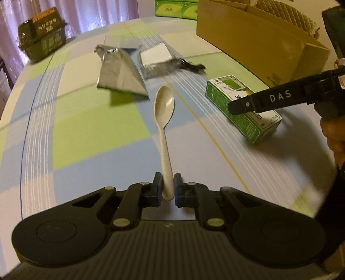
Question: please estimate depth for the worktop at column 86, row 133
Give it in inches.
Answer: 8.4 inches

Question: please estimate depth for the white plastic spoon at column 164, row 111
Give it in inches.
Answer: 9.2 inches

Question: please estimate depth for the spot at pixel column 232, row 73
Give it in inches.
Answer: 11.9 inches

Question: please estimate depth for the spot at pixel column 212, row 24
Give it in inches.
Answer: 13.3 inches

